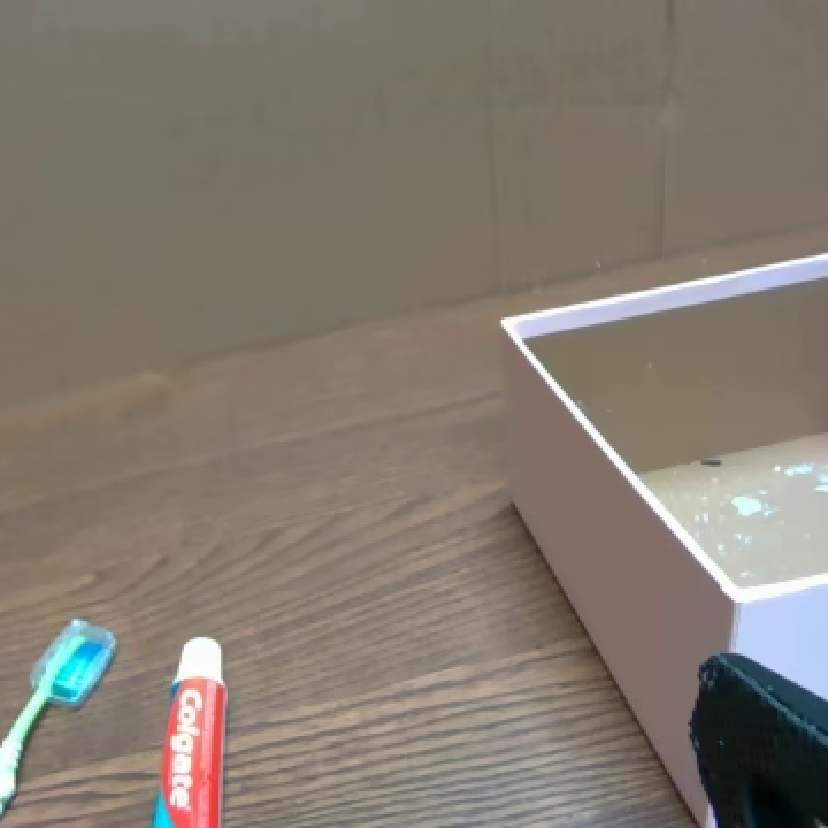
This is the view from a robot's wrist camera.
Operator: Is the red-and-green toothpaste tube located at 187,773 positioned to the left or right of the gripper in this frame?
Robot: left
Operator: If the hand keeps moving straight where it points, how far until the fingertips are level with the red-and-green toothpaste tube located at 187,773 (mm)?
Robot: 109mm
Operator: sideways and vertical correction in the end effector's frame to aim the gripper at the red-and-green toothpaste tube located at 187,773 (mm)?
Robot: left by 53mm, down by 156mm
